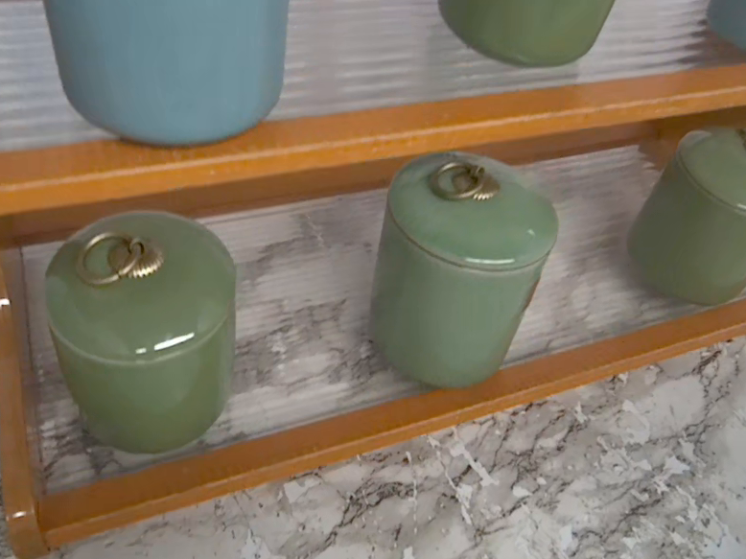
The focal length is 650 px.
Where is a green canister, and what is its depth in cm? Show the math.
Location: (469, 228)
Opposite edges: (405, 374), (494, 161)
Span in pixels = sqrt((494 - 405)^2 + (374 - 161)^2) = 231 px
Physical span ≈ 10.6 cm
Distance = focal length * physical span / span in pixels = 650 * 10.6 / 231 = 29.8 cm
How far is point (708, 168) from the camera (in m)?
0.356
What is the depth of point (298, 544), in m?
0.296
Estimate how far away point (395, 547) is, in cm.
30.1
